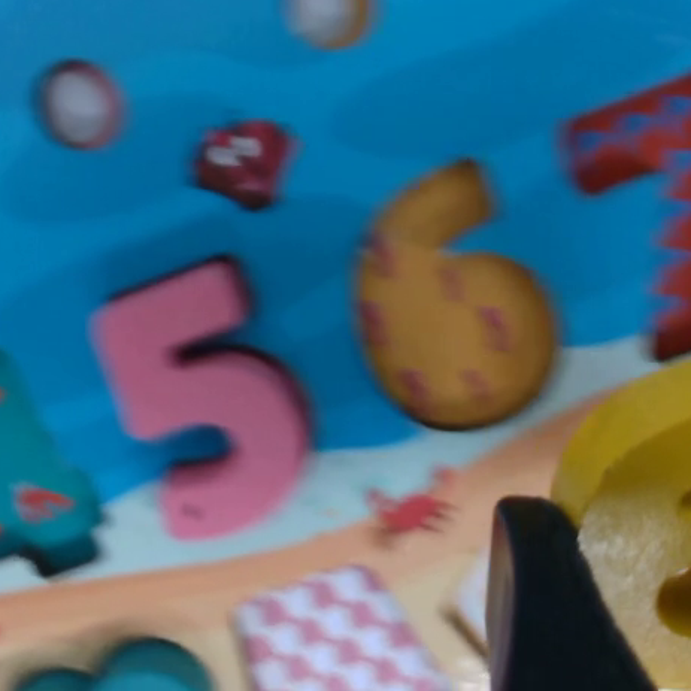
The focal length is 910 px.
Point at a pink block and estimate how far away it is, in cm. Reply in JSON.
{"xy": [169, 391], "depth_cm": 13.5}
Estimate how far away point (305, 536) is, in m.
0.151
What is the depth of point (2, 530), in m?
0.150
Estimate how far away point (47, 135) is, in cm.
13.6
